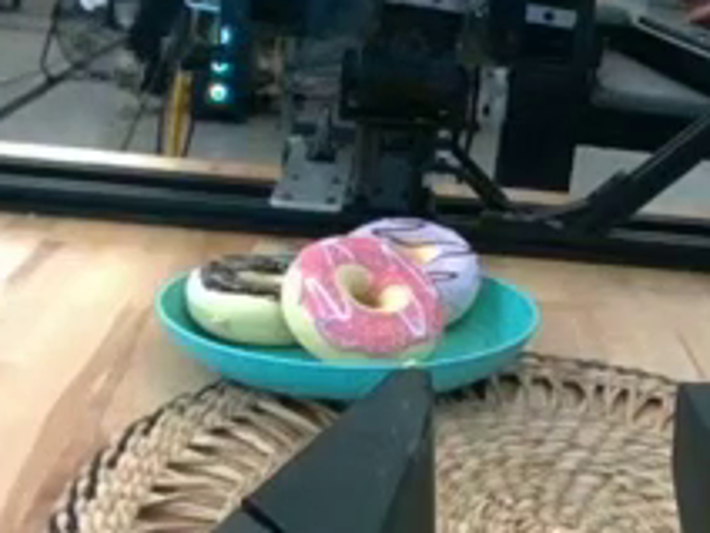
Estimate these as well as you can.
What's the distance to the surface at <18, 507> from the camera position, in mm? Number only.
372
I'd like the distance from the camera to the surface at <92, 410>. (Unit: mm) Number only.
422
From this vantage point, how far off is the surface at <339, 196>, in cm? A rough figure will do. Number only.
61
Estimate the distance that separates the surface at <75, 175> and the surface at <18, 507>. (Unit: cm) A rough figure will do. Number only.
30
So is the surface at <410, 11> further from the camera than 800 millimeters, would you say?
no
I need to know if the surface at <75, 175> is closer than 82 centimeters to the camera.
yes
